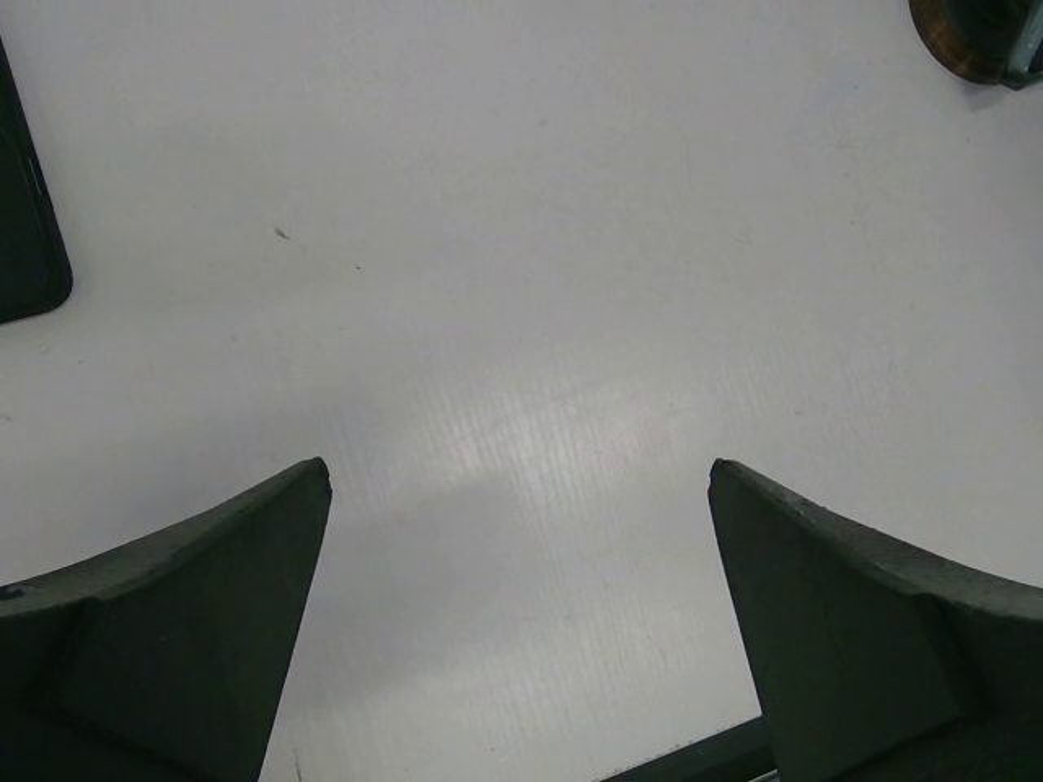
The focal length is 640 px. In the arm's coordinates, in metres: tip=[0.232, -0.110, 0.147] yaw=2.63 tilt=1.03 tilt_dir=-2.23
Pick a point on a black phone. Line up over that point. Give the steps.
Black phone: pixel (35, 261)
Where the gripper would land: (452, 477)
Error right in the picture ≈ -0.166 m
Error up in the picture ≈ 0.085 m
Picture right, in the arm's axes = (cos(yaw), sin(yaw)) = (cos(2.63), sin(2.63)) = (-0.872, 0.490)
Picture up, in the arm's axes = (-sin(yaw), cos(yaw)) = (-0.490, -0.872)
Move = error right · picture right + error up · picture up = -0.166 · (-0.872, 0.490) + 0.085 · (-0.490, -0.872) = (0.103, -0.155) m
Target = tip + move = (0.232, -0.110) + (0.103, -0.155) = (0.335, -0.265) m
Length of the move = √(0.103² + (-0.155)²) = 0.186 m
Lined up to begin with (within 0.02 m)? 0.186 ≥ 0.02, so no
